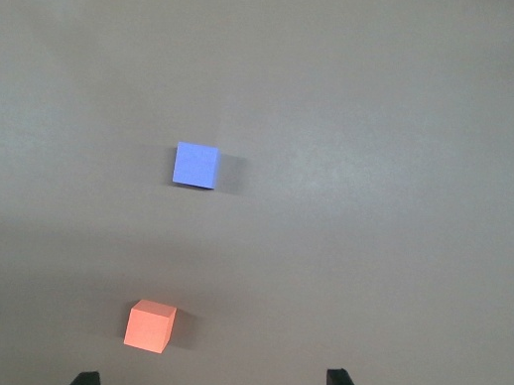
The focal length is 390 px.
- What is the direct line distance between the orange block near [150, 324] and the blue block near [195, 161]?
A) 26 cm
B) 14 cm
C) 8 cm
- A
- gripper aperture needed for the orange block near [150, 324]?
A) 2 cm
B) 12 cm
C) 4 cm
D) 7 cm
- D
- Planning a pinch grasp on the blue block near [195, 161]: how wide is it?
A) 6 cm
B) 13 cm
C) 9 cm
- A
- Please tell me the depth of the blue block near [195, 161] as seen from the camera.
A) 96 cm
B) 57 cm
C) 33 cm
D) 20 cm
- B
- From this vantage point, how far off is the orange block near [150, 324]?
A) 29 cm
B) 60 cm
- B
